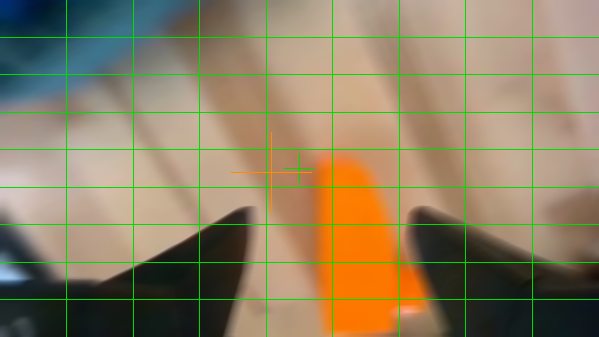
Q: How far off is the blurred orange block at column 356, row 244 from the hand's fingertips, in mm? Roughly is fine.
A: 65 mm
